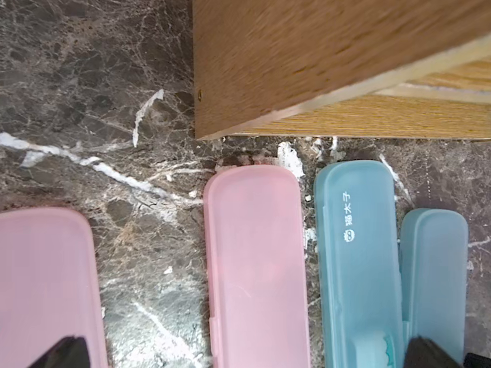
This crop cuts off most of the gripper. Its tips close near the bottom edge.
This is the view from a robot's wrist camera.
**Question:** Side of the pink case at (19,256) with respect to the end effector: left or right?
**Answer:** left

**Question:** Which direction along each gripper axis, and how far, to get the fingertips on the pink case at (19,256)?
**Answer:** left by 12.5 centimetres; down by 3.9 centimetres; forward by 8.3 centimetres

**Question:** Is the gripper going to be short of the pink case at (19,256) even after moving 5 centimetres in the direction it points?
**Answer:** yes

